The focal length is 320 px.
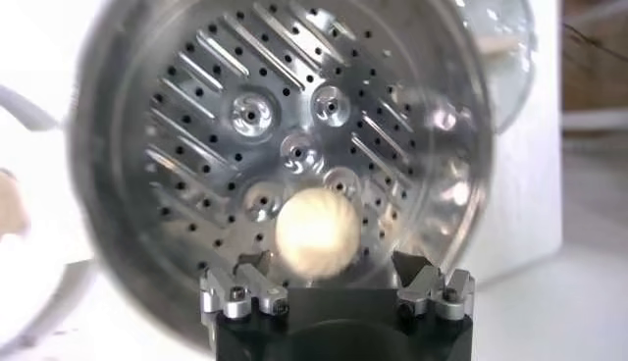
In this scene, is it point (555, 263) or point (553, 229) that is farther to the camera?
point (553, 229)

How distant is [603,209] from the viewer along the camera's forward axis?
0.671 metres

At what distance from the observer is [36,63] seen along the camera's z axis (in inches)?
13.91

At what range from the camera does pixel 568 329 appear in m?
0.409

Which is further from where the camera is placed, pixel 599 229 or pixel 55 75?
pixel 599 229

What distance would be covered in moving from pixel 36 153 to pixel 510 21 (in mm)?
737

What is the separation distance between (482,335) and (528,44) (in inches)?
20.29

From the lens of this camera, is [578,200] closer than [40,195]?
No

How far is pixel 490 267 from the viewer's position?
0.595 metres

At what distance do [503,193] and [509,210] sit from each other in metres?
0.037

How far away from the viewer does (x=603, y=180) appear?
80.4cm

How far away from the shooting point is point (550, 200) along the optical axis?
25.42 inches

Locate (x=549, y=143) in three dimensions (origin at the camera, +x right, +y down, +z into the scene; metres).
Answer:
(0.460, -0.076, 0.631)

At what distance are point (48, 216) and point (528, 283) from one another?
2.201ft

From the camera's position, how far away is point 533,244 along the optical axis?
63.4cm

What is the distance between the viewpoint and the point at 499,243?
23.94 inches

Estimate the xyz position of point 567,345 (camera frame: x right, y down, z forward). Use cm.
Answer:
(30.4, 19.9, 38.7)
